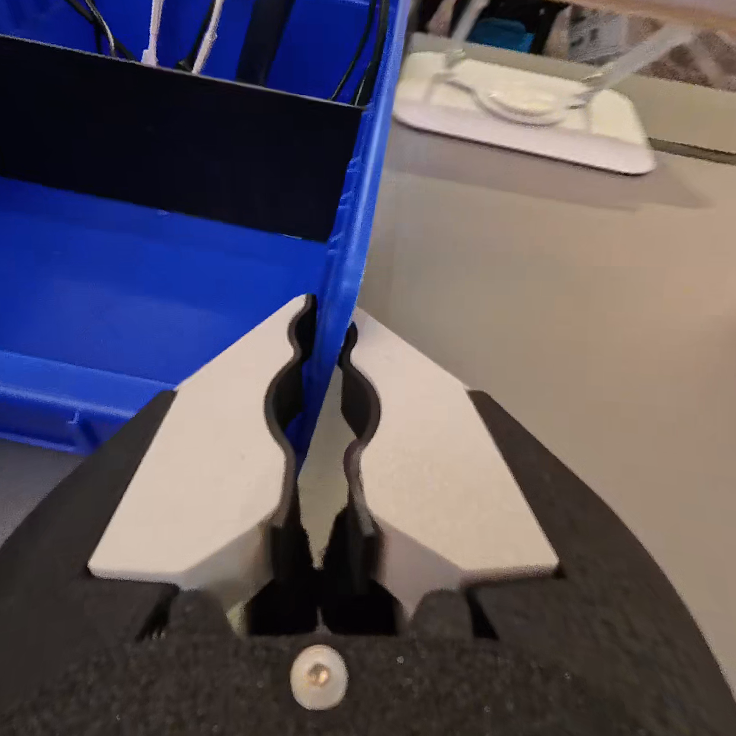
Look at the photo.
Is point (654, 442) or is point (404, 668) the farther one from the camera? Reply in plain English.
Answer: Of point (654, 442) and point (404, 668), the one with the larger depth is point (654, 442).
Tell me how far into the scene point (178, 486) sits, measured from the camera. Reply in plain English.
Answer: The distance between the lens and point (178, 486) is 74 millimeters.
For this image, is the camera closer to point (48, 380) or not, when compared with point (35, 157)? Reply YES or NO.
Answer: YES
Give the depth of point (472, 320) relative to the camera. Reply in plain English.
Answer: Point (472, 320) has a depth from the camera of 278 millimeters.
